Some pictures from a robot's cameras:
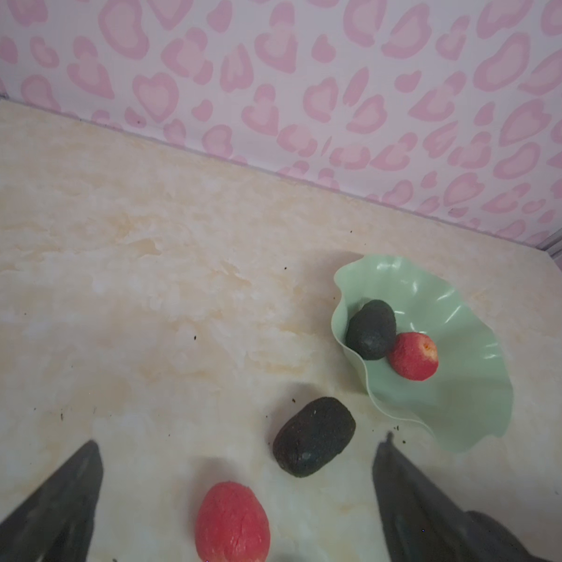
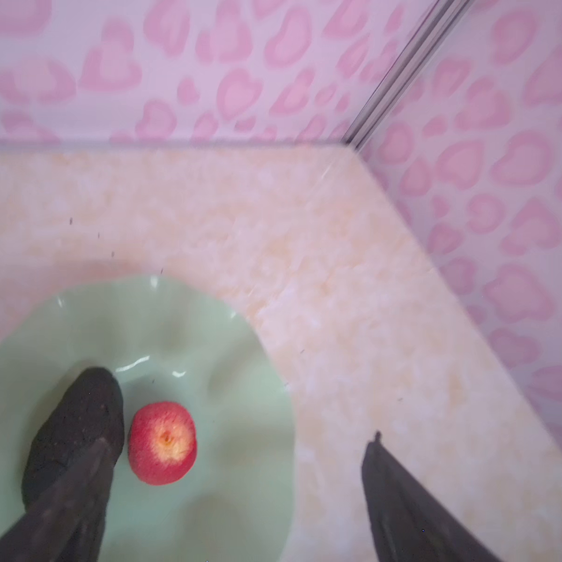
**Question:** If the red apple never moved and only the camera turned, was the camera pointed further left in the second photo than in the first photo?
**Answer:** no

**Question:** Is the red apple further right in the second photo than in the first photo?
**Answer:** no

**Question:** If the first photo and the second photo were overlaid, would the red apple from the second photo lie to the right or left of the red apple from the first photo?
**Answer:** left

